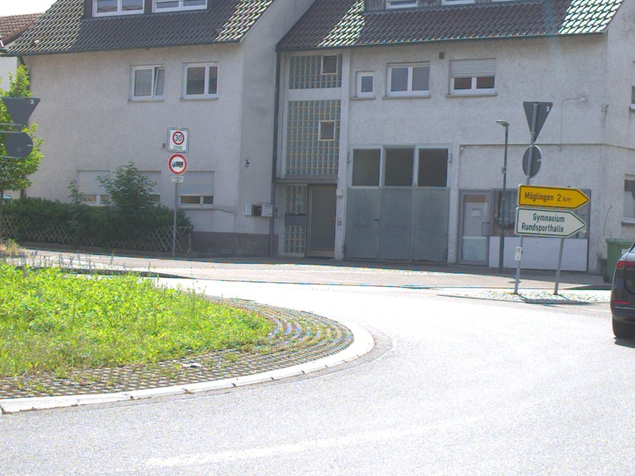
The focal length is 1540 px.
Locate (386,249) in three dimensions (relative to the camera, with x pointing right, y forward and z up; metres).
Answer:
(1.96, 44.02, -0.32)

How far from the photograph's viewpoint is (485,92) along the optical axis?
42.3 m

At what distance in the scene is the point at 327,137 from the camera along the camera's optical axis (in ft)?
149

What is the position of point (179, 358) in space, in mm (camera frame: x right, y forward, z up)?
(-1115, 12436, -968)

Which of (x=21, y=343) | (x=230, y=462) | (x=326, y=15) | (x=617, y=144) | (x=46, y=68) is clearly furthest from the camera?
(x=46, y=68)

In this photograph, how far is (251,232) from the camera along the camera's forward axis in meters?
44.6

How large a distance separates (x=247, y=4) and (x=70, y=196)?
8547 millimetres

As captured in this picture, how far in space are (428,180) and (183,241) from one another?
714cm

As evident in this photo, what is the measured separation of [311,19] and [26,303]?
33108mm

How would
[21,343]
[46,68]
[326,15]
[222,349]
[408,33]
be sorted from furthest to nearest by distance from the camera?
1. [46,68]
2. [326,15]
3. [408,33]
4. [222,349]
5. [21,343]

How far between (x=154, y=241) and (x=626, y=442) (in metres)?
35.1

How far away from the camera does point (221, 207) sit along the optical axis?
4513 cm

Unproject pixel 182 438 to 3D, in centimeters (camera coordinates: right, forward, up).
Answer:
(-82, 939, -121)

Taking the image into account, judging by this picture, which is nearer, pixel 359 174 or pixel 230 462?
pixel 230 462

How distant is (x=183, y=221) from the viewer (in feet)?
143

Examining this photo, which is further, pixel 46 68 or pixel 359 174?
pixel 46 68

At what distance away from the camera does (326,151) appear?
45422 mm

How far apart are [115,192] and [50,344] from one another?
1424 inches

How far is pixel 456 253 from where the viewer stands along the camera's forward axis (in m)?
42.6

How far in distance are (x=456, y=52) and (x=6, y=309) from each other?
30.1 m

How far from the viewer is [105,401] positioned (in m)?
10.5

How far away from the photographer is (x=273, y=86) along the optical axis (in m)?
45.0

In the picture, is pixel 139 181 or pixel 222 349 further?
pixel 139 181
